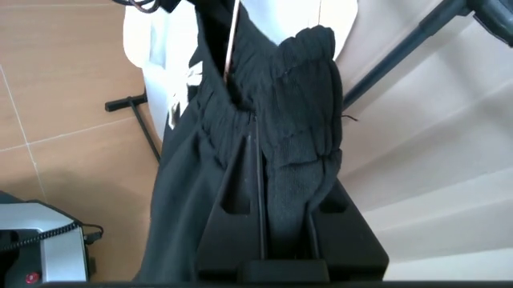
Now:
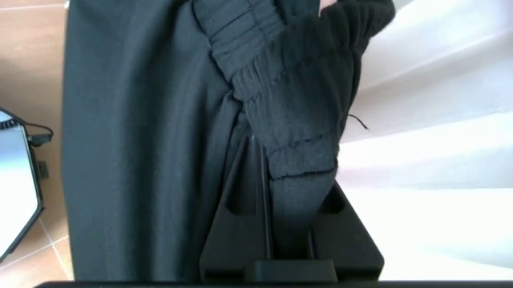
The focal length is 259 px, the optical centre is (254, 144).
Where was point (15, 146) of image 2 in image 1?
[74, 246]
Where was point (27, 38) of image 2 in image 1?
[88, 151]
